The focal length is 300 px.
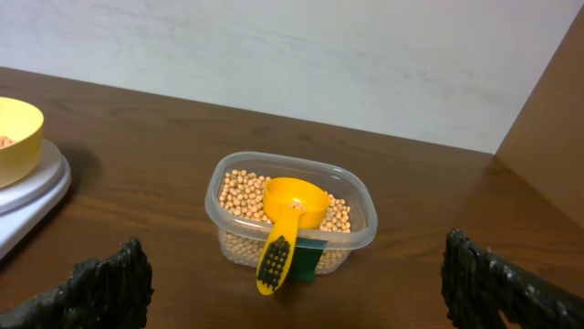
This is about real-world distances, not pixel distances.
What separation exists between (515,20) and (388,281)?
0.57 metres

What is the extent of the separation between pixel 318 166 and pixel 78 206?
260mm

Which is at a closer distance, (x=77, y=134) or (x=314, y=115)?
(x=77, y=134)

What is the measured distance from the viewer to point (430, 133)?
66.9 cm

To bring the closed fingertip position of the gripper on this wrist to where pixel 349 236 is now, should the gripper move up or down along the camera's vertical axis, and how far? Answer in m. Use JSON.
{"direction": "down", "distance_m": 0.027}

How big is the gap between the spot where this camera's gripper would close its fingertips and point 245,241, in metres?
0.17

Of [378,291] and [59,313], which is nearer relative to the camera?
[59,313]

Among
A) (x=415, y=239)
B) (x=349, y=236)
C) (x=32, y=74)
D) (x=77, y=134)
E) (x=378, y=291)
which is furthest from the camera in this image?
(x=32, y=74)

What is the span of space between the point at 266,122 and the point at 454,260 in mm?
515

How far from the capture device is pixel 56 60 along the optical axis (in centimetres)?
54.2

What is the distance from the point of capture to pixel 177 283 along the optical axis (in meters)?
0.26

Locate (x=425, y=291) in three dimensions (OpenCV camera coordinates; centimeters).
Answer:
(14.4, 13.5, 31.0)

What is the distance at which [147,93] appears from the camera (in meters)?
0.58

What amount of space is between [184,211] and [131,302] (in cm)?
25.7

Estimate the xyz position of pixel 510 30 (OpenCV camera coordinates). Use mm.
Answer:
(426, -254, 564)

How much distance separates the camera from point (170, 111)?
0.53m

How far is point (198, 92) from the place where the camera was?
588 millimetres

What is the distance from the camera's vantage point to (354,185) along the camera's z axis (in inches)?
12.78

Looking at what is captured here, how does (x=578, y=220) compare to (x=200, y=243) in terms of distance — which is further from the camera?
(x=578, y=220)

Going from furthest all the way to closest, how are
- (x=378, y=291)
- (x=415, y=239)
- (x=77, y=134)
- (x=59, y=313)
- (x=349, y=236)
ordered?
1. (x=77, y=134)
2. (x=415, y=239)
3. (x=378, y=291)
4. (x=349, y=236)
5. (x=59, y=313)

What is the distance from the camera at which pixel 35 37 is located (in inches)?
20.49

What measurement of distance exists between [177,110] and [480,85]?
61.6 cm

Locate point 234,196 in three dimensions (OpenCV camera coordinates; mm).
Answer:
(-53, 32, 284)

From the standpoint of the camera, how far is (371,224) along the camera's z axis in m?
0.27

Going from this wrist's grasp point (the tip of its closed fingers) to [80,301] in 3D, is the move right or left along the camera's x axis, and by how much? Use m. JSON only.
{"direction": "left", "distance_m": 0.049}

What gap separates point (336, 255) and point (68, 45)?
591 millimetres

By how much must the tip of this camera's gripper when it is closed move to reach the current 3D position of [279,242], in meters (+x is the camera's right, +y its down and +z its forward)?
(-0.007, 0.023, 0.122)
